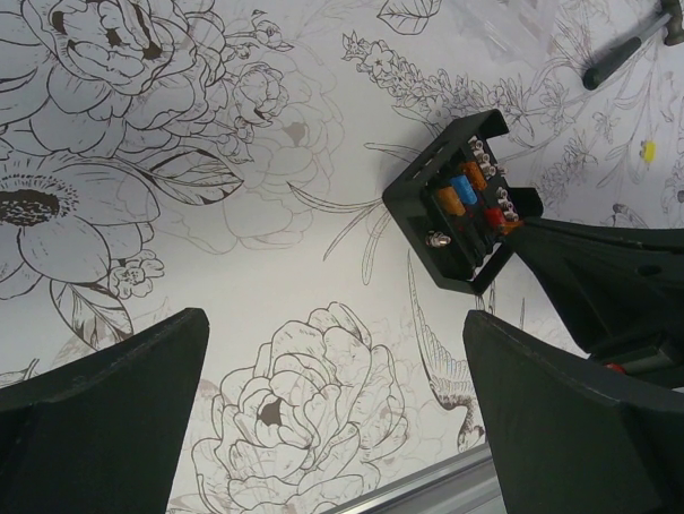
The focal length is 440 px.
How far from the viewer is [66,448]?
0.07 meters

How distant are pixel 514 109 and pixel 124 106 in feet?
0.88

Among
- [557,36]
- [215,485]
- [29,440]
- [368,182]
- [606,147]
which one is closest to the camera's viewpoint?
[29,440]

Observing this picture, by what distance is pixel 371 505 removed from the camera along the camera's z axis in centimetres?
28.7

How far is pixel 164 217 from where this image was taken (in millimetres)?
206

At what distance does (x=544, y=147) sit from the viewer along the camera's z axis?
0.36m

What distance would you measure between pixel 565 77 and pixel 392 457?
12.89 inches

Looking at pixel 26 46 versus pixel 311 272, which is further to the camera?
pixel 311 272

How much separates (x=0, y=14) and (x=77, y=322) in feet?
0.41

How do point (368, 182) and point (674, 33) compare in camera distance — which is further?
point (674, 33)

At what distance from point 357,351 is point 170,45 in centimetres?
19.1

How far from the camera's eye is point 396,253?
28.2 centimetres

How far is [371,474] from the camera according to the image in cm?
28.5

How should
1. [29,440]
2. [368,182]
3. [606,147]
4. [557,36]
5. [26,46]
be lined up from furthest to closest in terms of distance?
[606,147]
[557,36]
[368,182]
[26,46]
[29,440]

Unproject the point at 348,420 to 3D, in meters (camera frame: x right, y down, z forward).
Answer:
(0.004, 0.101, 0.271)

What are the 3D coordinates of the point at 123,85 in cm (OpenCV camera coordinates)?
(-9.6, -7.5, 19.4)

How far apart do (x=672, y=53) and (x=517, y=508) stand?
0.54 m

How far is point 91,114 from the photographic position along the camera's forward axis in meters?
0.19

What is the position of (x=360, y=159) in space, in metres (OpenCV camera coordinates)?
(0.011, -0.058, 0.262)

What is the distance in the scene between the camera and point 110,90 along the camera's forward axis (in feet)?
0.63

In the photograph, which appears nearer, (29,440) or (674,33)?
(29,440)

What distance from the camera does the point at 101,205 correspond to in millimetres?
192

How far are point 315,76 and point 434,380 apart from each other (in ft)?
0.70
